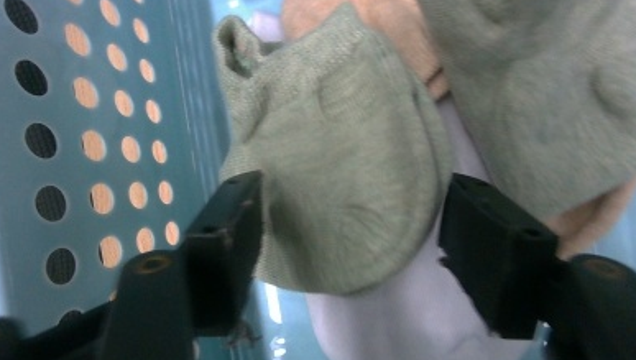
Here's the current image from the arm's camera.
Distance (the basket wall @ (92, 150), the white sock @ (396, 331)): 10.8 cm
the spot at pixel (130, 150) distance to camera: 11.4 cm
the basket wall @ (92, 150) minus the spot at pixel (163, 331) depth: 4.8 cm
